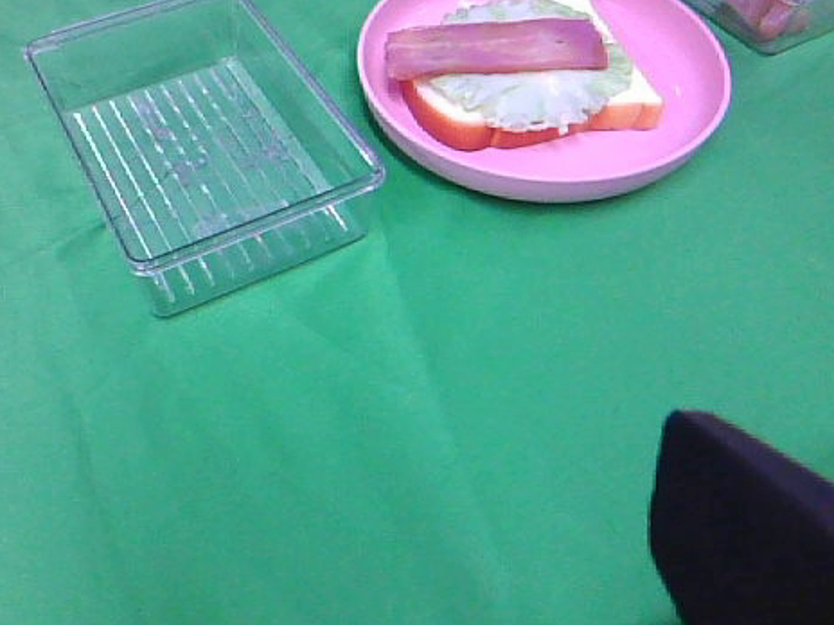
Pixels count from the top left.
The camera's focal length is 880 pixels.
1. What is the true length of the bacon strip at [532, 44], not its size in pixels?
About 12.5 cm
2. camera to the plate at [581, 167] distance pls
About 49.4 cm
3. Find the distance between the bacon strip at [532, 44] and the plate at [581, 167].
About 8.0 cm
